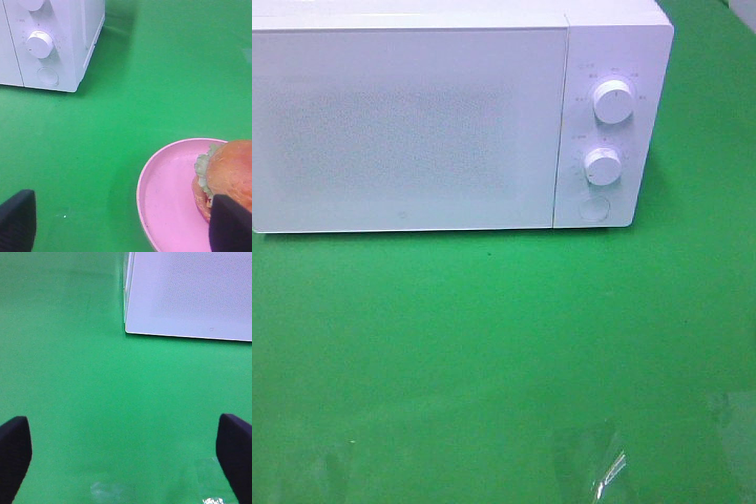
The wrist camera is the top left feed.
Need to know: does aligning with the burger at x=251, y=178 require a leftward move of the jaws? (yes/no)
No.
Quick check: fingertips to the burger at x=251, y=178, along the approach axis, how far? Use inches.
About 6.8 in along the axis.
